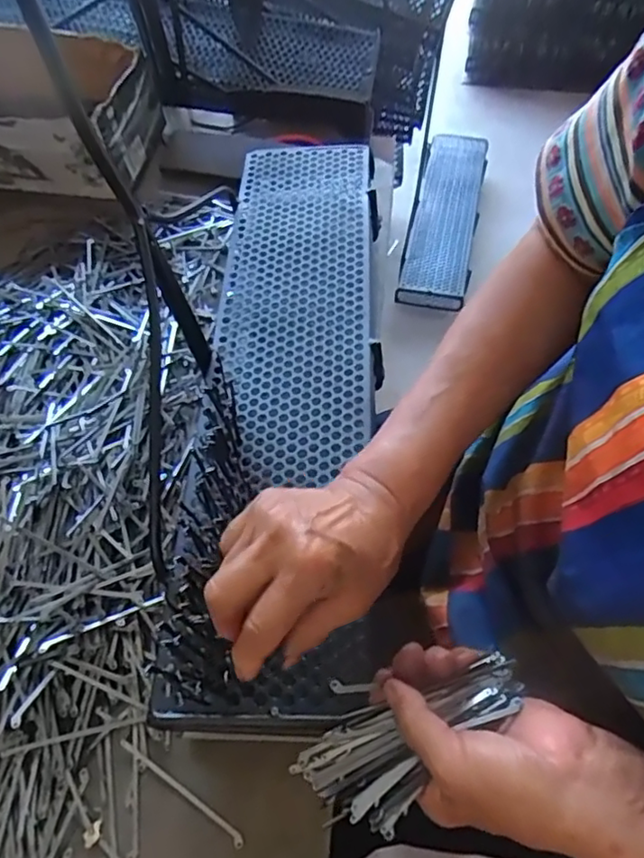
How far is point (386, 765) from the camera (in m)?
0.324
